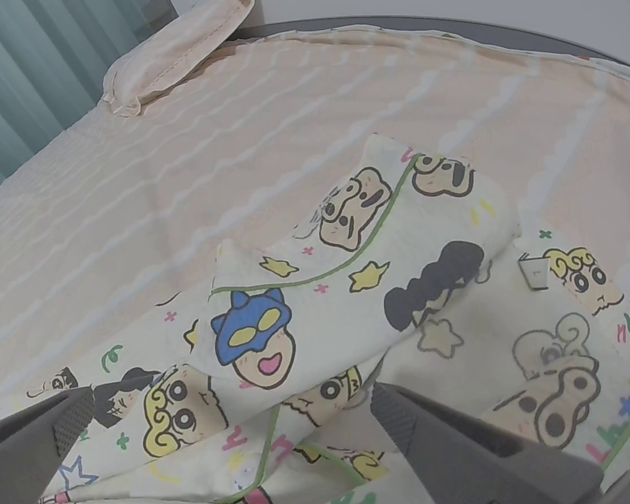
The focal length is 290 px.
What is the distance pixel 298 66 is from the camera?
411 millimetres

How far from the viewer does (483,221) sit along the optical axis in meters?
0.125

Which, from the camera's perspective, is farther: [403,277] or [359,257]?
[359,257]

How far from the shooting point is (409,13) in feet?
1.187

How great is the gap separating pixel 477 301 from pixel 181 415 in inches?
6.00

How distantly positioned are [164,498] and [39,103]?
1611 millimetres

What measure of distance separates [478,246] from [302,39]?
1.776ft

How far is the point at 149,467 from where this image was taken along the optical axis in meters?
0.103

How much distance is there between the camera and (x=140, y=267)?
0.692 feet

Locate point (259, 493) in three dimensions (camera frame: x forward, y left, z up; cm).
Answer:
(10.5, 1.7, -10.4)

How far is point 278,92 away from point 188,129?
0.134 metres

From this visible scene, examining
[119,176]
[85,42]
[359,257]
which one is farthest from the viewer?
[85,42]

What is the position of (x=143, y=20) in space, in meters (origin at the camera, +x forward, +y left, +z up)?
(1.038, 0.761, 1.167)

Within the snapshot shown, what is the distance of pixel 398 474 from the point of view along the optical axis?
0.279ft

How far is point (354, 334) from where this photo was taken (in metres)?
0.122

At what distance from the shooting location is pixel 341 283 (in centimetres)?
14.8

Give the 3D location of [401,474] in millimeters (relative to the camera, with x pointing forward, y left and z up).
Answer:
(85, -33, -71)

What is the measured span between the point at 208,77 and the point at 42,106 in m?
1.135

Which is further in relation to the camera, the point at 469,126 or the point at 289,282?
the point at 469,126

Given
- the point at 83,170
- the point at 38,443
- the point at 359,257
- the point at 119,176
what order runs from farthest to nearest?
the point at 83,170 → the point at 119,176 → the point at 359,257 → the point at 38,443

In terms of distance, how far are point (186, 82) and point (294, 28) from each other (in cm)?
25.9

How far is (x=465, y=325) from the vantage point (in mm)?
144
